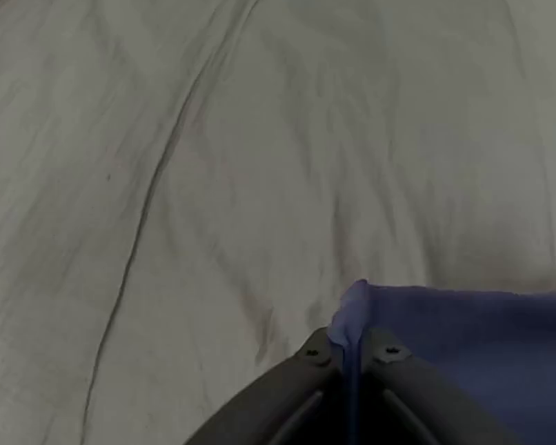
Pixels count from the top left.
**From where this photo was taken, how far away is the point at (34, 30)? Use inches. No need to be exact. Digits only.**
15

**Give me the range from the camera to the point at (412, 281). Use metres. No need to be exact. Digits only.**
0.21

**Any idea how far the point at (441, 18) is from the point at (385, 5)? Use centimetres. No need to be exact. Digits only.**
6

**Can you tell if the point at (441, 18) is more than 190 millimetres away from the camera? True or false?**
true

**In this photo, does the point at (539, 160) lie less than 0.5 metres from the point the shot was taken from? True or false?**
true

